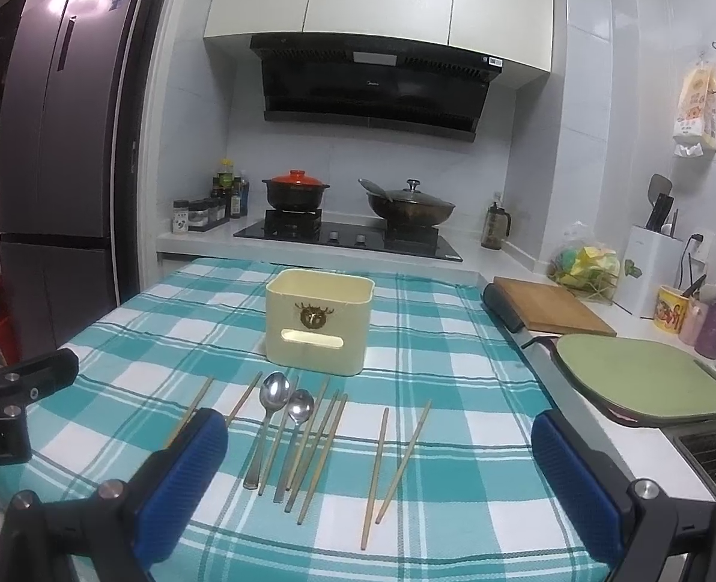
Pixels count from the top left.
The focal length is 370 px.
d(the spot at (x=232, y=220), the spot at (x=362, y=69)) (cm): 79
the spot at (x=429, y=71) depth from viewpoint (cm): 117
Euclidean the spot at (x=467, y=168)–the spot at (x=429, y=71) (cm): 47
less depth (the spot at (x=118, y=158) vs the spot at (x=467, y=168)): spot at (x=118, y=158)
